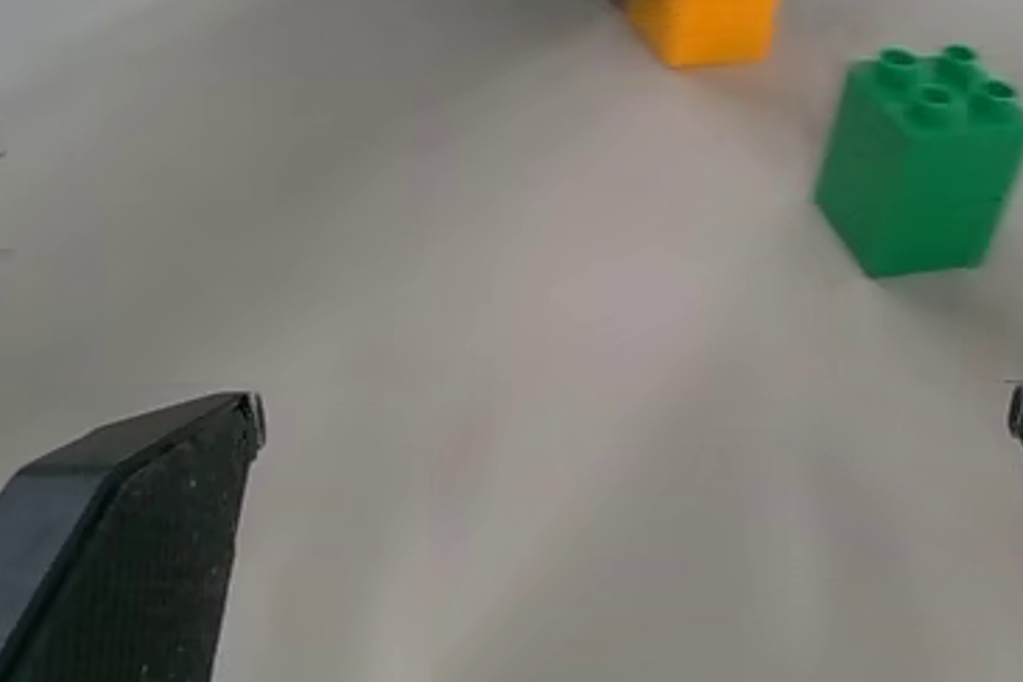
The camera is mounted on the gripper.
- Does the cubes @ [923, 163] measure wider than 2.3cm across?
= Yes
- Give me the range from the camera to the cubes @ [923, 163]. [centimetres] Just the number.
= 22.4
